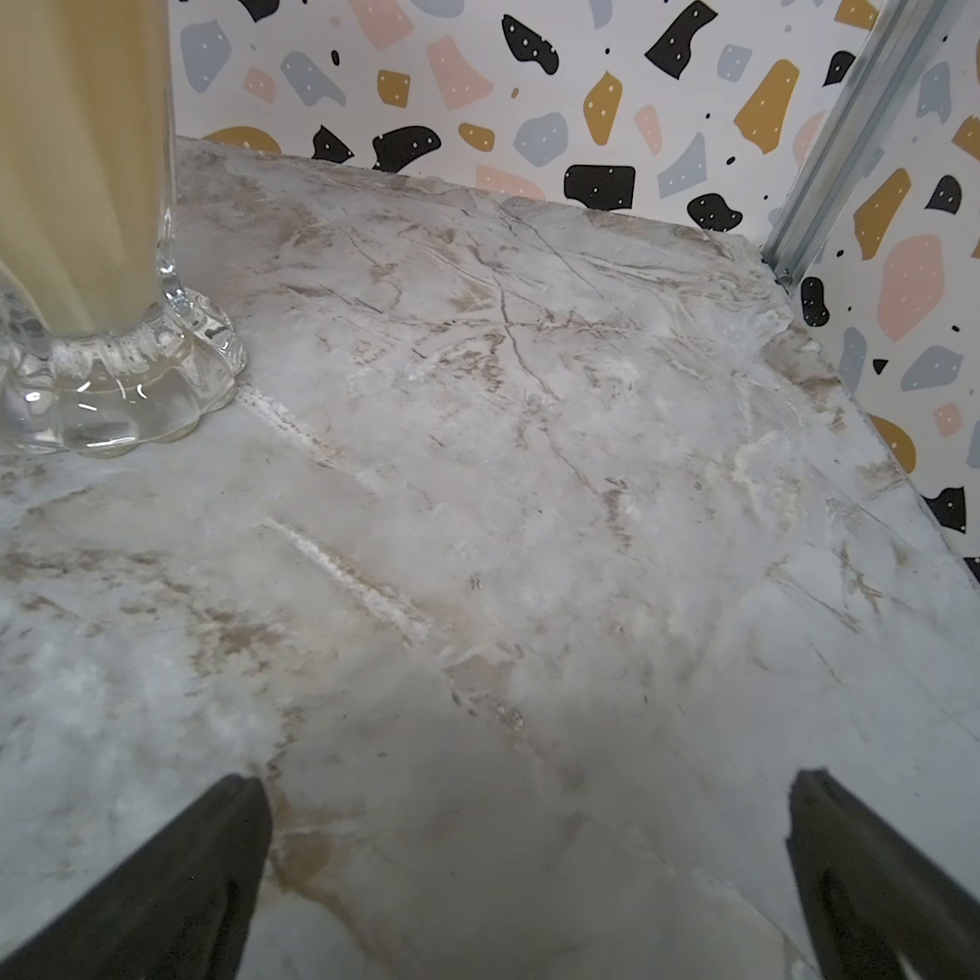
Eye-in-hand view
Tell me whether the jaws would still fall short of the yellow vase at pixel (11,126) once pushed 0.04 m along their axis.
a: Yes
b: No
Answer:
a
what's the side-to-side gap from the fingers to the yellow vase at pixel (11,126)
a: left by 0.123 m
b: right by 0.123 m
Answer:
a
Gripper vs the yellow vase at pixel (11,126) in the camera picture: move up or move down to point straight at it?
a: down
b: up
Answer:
b
